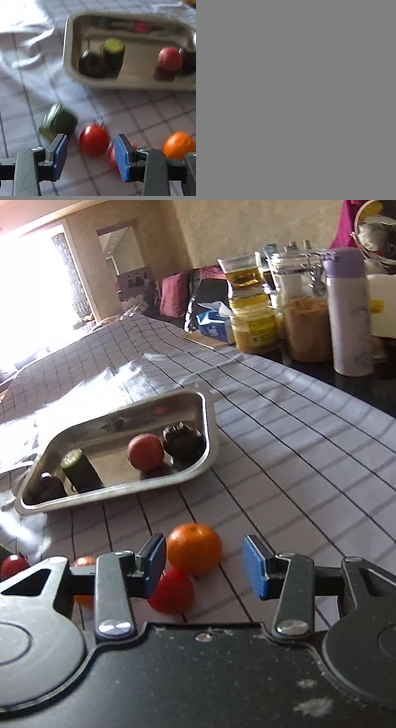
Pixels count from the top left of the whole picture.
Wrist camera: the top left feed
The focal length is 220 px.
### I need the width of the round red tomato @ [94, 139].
36 millimeters.

